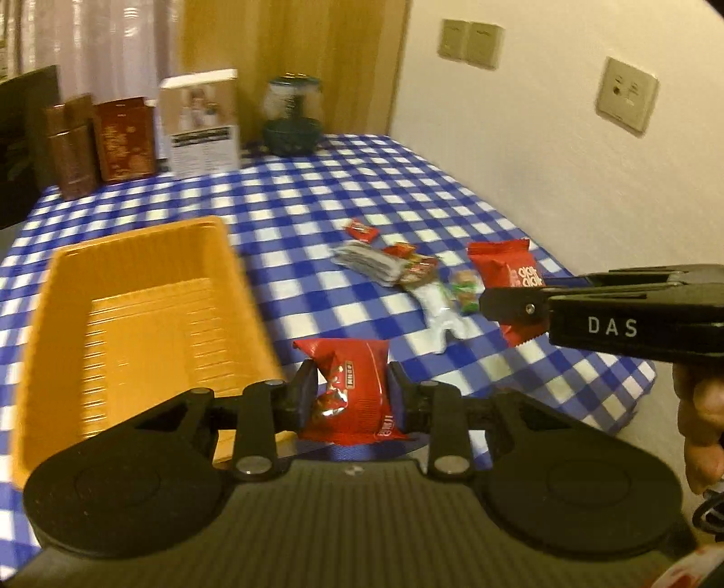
- which is deeper point (254, 425) or point (288, 303)
- Point (288, 303)
- which is deeper point (126, 308) or point (520, 441)
- Point (126, 308)
- which is deeper point (205, 53) or point (600, 99)
- Point (205, 53)
- Please tell me the depth of point (305, 132) as seen from the camera. Roughly is fine. Spell it out.
- Twenty-four inches
- Distance between point (520, 441) and point (600, 99) please
Roughly is fine. Spell it out.
- Twenty inches
